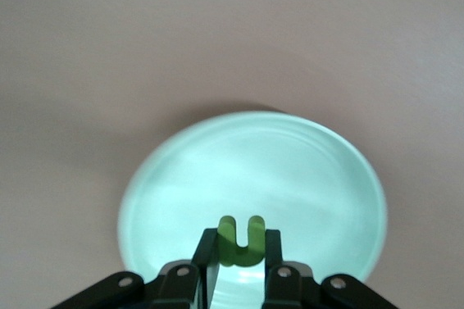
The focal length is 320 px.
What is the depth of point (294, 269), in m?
0.12
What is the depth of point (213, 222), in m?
0.26
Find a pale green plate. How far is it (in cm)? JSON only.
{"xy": [275, 165], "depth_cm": 24.5}
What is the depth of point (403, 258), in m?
0.29
